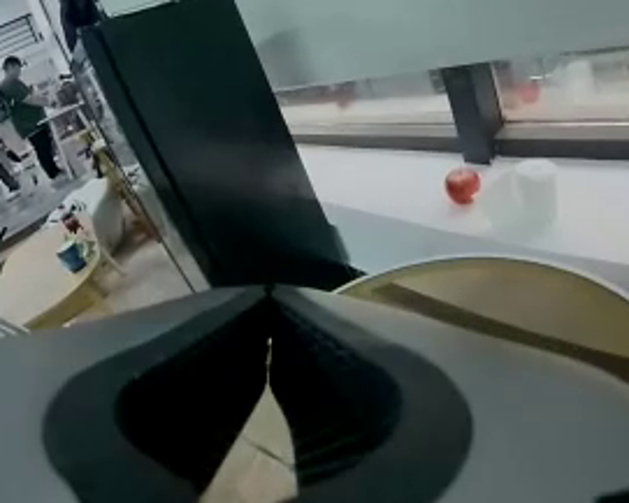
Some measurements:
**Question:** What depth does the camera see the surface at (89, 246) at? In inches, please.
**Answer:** Approx. 46.0 inches

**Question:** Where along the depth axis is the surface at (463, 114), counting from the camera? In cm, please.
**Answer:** Approx. 78.8 centimetres

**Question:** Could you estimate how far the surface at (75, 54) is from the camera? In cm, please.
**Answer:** Approx. 63.7 centimetres

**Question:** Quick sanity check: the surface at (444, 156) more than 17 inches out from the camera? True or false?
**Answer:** True

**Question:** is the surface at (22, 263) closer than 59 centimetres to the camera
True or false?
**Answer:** False

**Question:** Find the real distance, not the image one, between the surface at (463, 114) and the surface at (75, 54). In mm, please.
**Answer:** Approx. 974 millimetres

